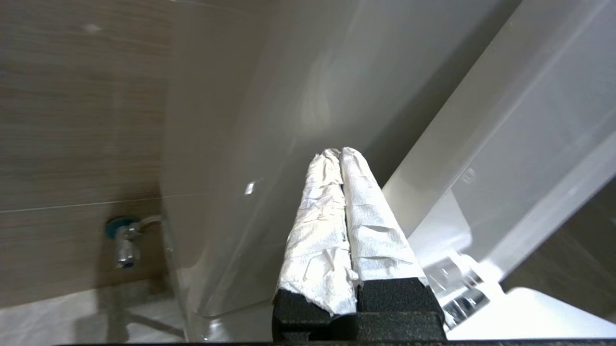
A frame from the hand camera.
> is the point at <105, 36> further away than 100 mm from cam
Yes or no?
Yes
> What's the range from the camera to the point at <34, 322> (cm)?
I'd say 53.7 cm.
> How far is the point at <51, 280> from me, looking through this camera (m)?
It's about 0.528 m away.
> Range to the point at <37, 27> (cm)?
Somewhere near 26.9 cm.
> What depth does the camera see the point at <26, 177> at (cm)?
Maybe 37.0 cm.
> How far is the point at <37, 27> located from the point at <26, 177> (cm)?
roughly 19.5 cm
